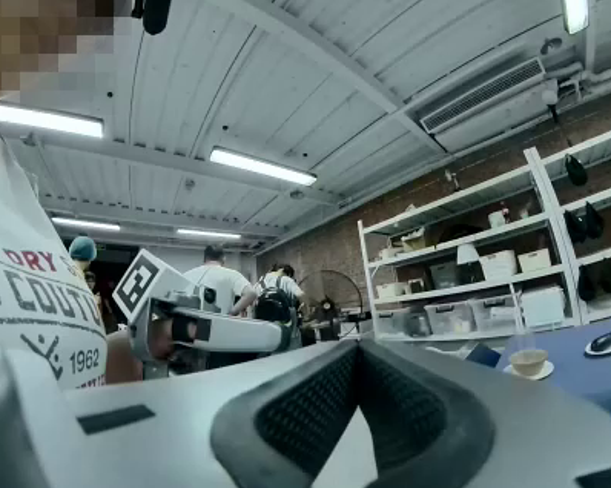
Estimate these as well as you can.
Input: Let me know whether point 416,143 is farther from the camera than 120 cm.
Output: Yes.
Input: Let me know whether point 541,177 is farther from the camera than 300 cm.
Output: No.
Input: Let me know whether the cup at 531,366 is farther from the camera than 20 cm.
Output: Yes.
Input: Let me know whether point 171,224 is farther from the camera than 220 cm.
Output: Yes.
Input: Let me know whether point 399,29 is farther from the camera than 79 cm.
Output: Yes.
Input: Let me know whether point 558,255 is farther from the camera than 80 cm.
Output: Yes.
